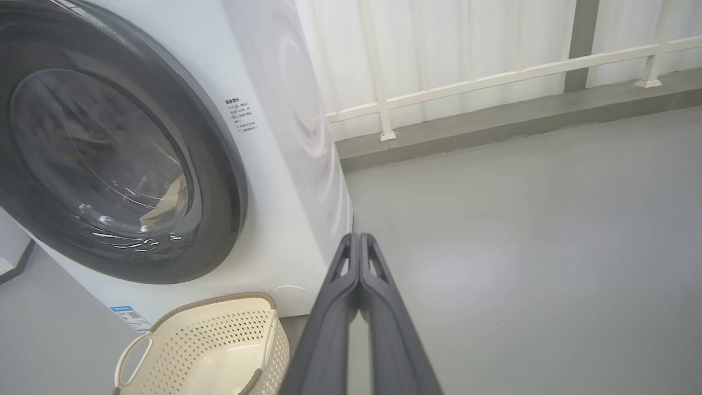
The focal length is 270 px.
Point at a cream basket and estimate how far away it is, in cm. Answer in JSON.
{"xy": [218, 349], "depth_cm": 63.8}
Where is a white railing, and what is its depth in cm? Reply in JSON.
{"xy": [418, 97], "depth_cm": 122.2}
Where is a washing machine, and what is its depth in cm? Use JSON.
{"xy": [174, 184], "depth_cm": 55.9}
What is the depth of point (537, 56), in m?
1.137
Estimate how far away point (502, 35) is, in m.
1.112
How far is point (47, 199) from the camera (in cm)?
47.2
